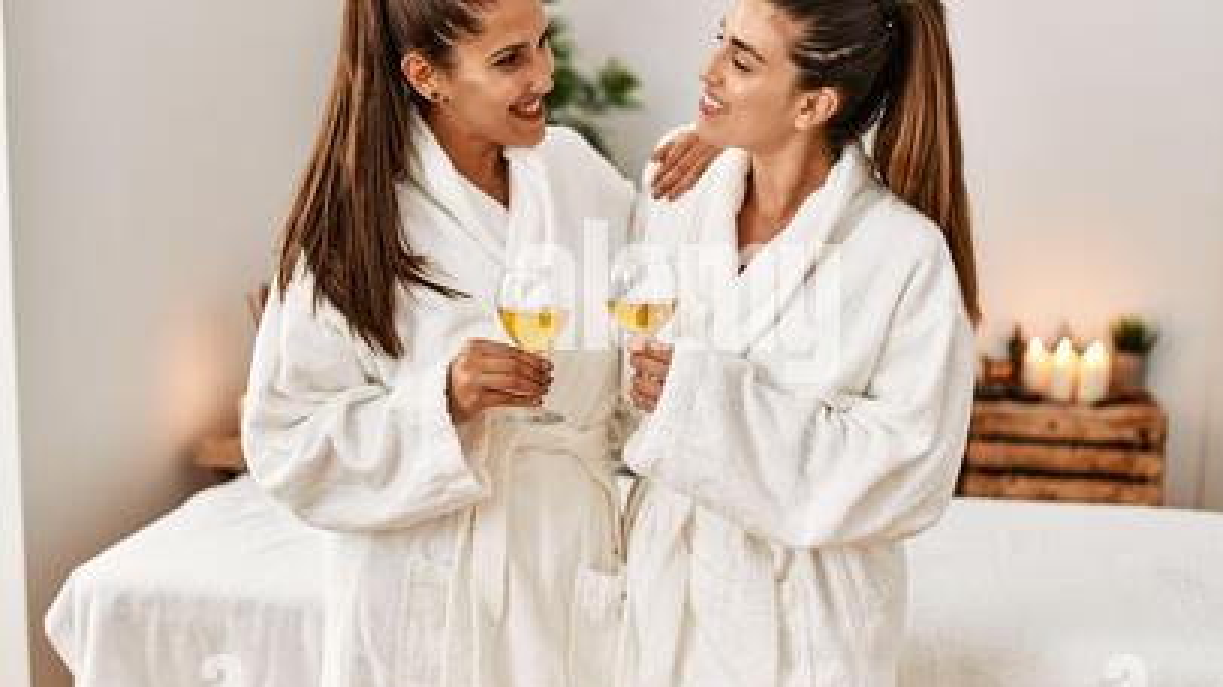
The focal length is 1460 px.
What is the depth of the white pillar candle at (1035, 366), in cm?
322.7
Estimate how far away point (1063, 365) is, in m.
3.182
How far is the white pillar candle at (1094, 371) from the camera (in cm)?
316.2
